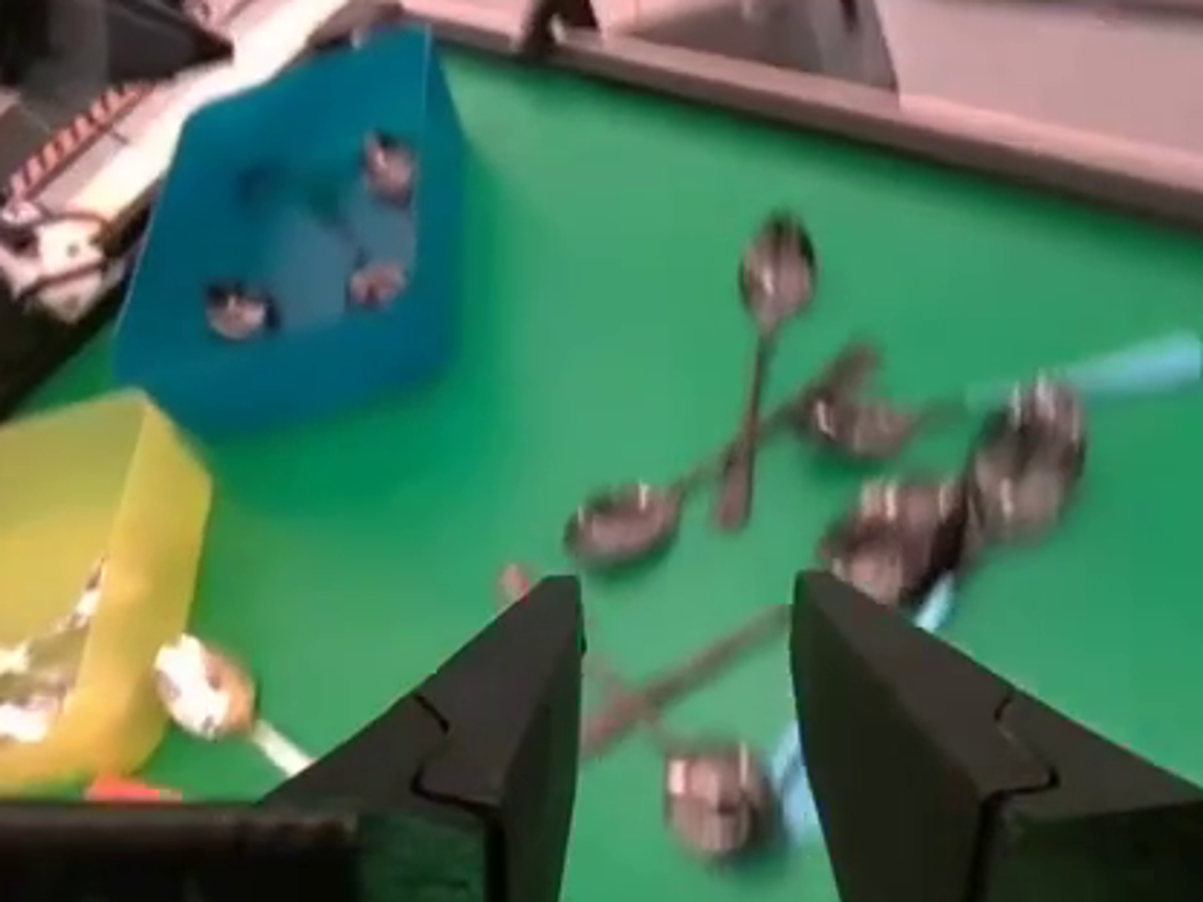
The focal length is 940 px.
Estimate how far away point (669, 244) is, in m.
0.534
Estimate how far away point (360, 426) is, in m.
0.530
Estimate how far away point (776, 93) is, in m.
0.555
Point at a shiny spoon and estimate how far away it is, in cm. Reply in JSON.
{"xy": [206, 686], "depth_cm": 43.7}
